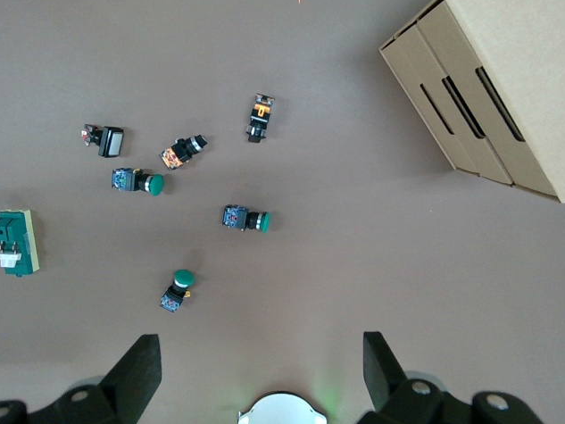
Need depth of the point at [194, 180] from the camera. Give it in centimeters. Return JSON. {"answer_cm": 61.3}
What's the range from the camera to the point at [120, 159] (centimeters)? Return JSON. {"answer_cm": 60.8}
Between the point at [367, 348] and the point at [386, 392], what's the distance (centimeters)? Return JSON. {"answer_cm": 2.7}
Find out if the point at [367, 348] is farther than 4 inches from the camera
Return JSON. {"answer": true}
